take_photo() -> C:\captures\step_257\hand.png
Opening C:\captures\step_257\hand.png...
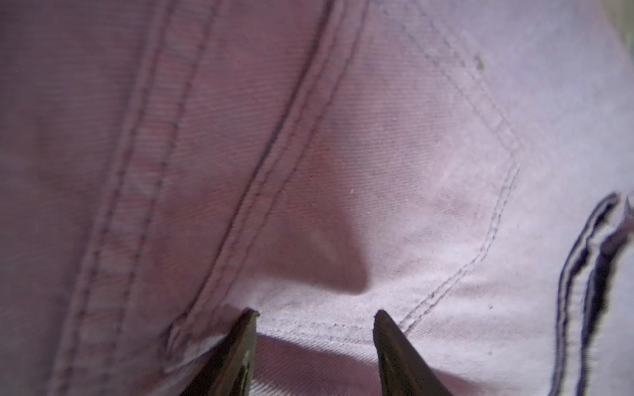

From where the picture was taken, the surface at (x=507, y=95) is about 9.6 cm away.
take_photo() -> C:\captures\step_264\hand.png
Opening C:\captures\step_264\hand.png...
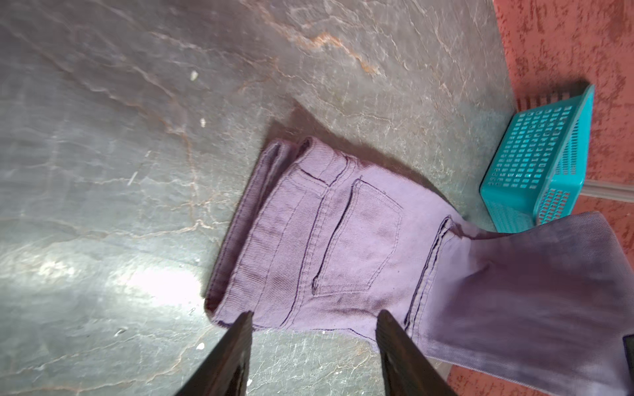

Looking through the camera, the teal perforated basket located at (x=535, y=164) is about 40.7 cm away.
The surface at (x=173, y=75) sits 14.9 cm from the camera.
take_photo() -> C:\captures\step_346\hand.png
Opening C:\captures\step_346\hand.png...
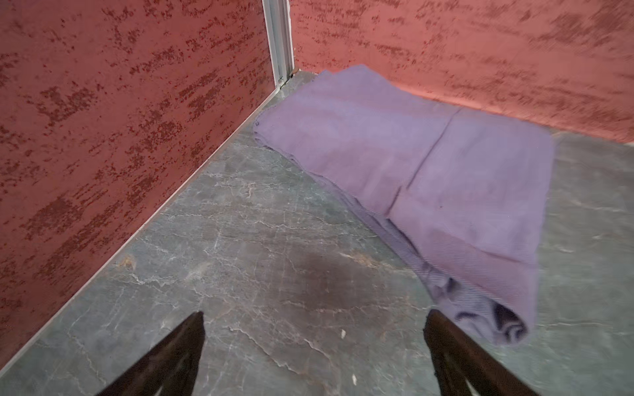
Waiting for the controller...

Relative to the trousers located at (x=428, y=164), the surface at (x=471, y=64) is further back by 5.6 cm.
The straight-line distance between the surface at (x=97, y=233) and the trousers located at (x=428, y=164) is 41.0 cm.
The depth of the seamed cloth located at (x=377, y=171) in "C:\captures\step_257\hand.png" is 9.3 cm.
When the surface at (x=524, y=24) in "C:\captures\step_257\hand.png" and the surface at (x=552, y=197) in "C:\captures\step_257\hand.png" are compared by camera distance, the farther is the surface at (x=552, y=197) in "C:\captures\step_257\hand.png".
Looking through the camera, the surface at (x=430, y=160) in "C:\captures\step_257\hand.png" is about 9.7 cm away.
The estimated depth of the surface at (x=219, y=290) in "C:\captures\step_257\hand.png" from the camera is 8.4 cm.
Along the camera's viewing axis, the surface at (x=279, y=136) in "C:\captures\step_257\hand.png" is 7.8 cm out.
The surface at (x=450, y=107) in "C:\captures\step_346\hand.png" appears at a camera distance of 35.5 cm.
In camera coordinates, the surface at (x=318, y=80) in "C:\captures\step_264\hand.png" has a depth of 20.9 cm.
